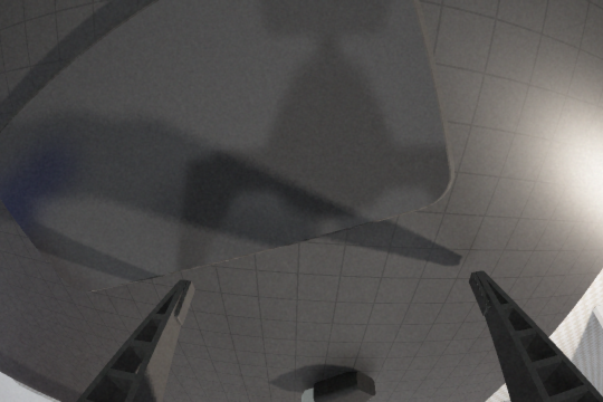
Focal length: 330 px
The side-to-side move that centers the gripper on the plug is 6 mm to the right.
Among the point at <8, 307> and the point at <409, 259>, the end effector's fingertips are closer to the point at <409, 259>.
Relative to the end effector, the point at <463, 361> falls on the right.
